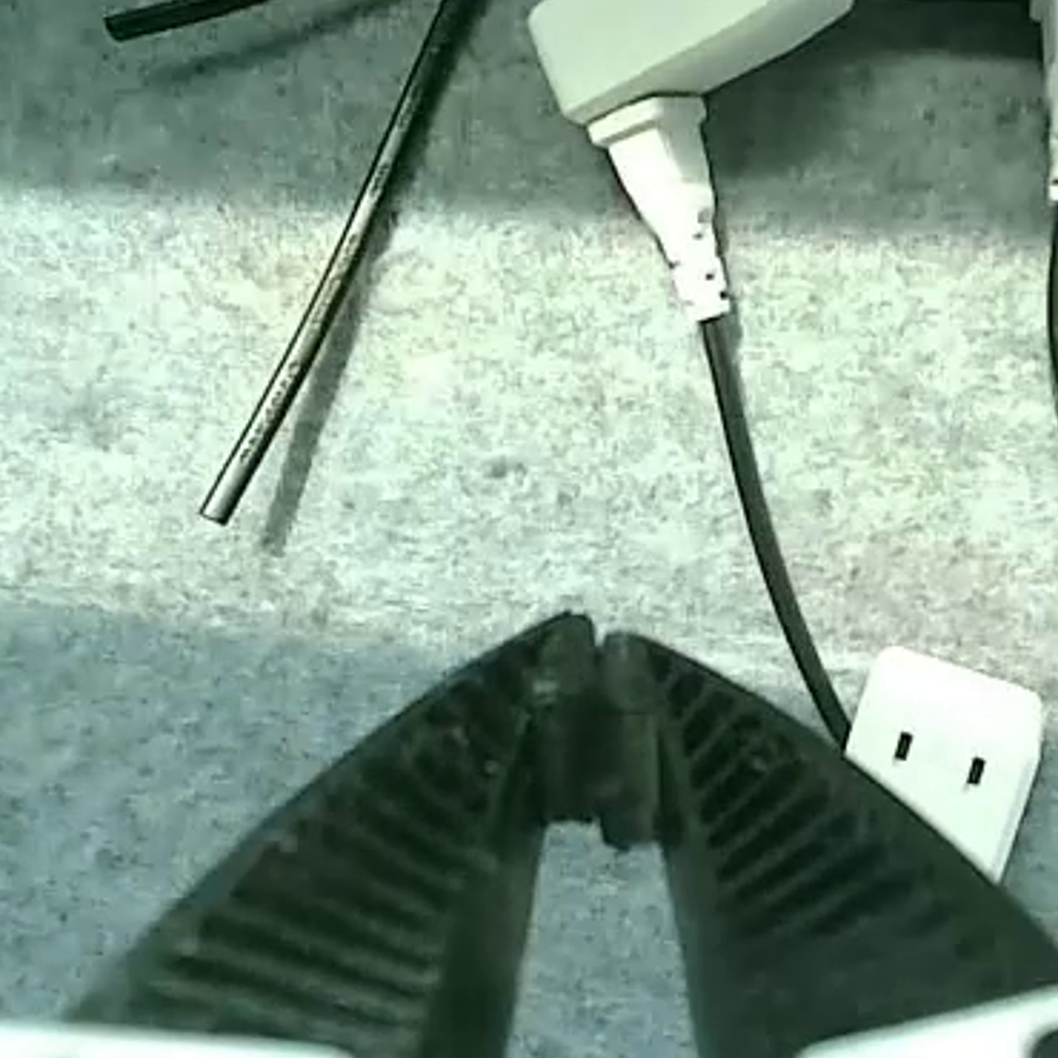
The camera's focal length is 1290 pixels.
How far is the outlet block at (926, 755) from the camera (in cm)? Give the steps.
Physical size ≈ 3.2 cm
Endpoints: (851, 730), (1030, 790)
Size in pixels = √((1030 - 851)² + (790 - 730)²) = 189 px
Depth = focal length × physical size / size in pixels = 1290 × 3.2 / 189 = 21.8 cm
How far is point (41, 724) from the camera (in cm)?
25.3
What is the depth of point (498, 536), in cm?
24.3
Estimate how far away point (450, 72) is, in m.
0.244
